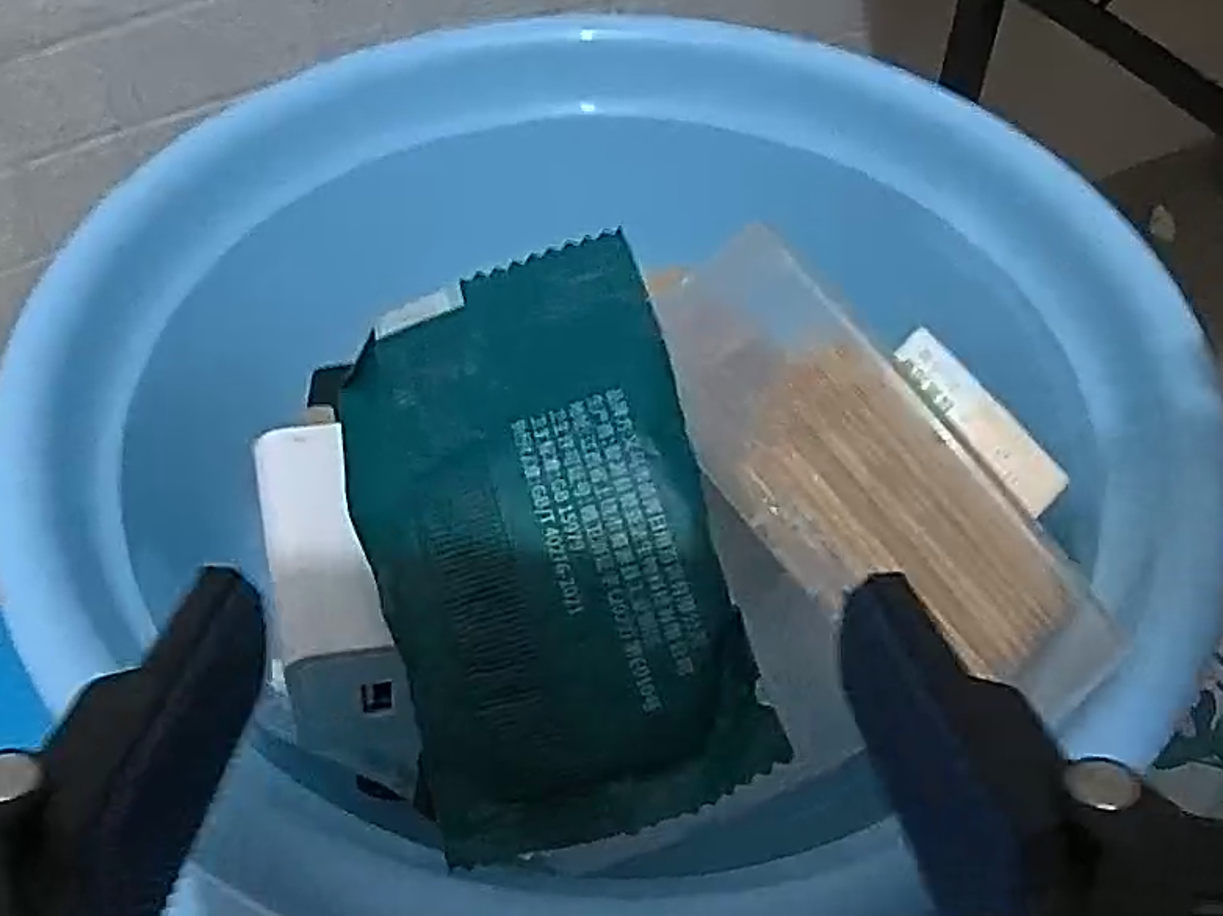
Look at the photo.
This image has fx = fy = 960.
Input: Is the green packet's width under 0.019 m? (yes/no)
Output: No.
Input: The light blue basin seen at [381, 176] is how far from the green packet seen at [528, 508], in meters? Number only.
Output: 0.161
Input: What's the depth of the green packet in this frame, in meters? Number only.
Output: 0.131
